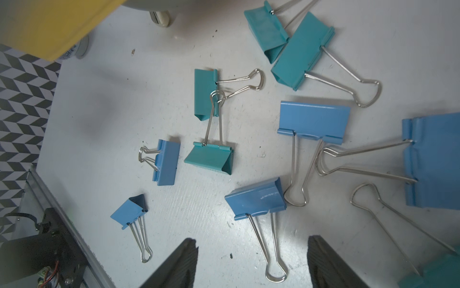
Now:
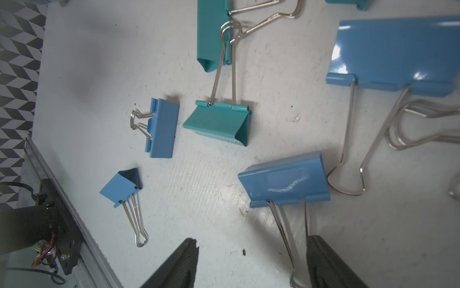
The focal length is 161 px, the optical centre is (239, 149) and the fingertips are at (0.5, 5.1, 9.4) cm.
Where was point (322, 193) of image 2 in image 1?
[281, 205]
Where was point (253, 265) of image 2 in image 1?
[238, 265]
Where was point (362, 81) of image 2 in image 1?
[298, 134]
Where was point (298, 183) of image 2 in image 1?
[266, 199]
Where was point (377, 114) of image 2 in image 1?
[310, 153]
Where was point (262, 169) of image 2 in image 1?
[242, 191]
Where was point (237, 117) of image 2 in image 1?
[223, 154]
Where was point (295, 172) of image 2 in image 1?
[264, 191]
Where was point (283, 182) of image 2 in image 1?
[256, 199]
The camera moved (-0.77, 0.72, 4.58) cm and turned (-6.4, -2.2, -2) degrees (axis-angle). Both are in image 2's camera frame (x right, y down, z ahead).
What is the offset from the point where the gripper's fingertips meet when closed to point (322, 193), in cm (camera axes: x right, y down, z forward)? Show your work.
Match in image 1: (281, 205)
Lens distortion: small
Corrected for the turn = (281, 205) rotated by (6.4, 2.2, 2) degrees = (285, 187)
Disparity in x = 285 - 322 = -37 px
Pixels from centre = 285 - 239 = 46 px
Depth = (focal length * move right - pixels from centre * move ahead) / disparity = (161 * (-0.77) - 46 * 4.58) / (-37) = (-123.97 - 210.68) / (-37) = -334.65 / (-37) = 9.0 cm
Right of the camera ~ 4.6 cm
Down from the camera ~ 2.3 cm
From the fingertips = (right, down, depth) - fingertips = (4.6, 2.3, 9.0) - (0.5, 5.1, 9.4) = (4.1, -2.8, -0.4) cm
Is that point where the fingertips would close? no
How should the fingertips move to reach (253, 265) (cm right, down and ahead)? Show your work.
Match in image 1: (238, 265)
Lens distortion: small, but non-square pixels can throw off triangulation
Estimated depth ~ 11.2 cm
Right of the camera ~ 1.0 cm
Down from the camera ~ 7.5 cm
From the fingertips = (right, down, depth) - fingertips = (1.0, 7.5, 11.2) - (0.5, 5.1, 9.4) = (0.5, 2.4, 1.8) cm
Is that point where the fingertips would close? no
